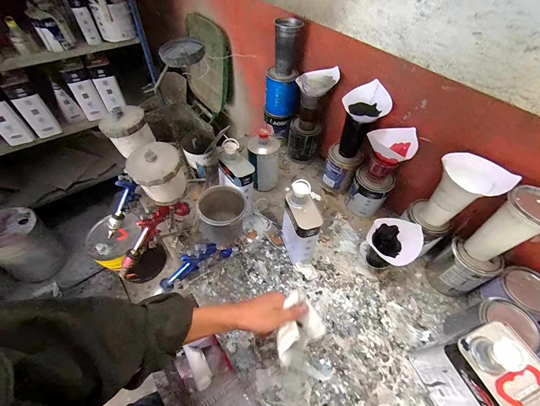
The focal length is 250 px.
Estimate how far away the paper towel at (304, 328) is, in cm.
43.9
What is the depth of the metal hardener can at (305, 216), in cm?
63.2
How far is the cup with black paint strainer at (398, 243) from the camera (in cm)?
65.5
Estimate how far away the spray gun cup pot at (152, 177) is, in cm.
53.8
